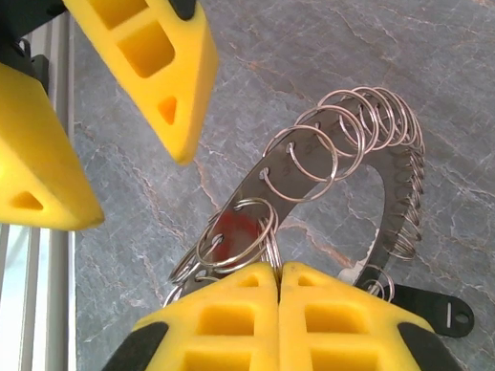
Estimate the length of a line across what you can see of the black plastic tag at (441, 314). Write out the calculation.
Physical span ≈ 4.1 cm
Edge pixels: (391, 302), (474, 322)
Span in the image = √((474 - 391)² + (322 - 302)²) = 85 px
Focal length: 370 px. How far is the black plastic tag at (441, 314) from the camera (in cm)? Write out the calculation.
Depth = focal length · physical span / span in the image = 370 · 4.1 / 85 = 17.8 cm
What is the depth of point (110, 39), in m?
0.085
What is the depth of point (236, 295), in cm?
7.3
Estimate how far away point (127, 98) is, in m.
0.373
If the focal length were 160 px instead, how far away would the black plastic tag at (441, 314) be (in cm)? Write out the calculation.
Depth = focal length · physical span / span in the image = 160 · 4.1 / 85 = 7.7 cm
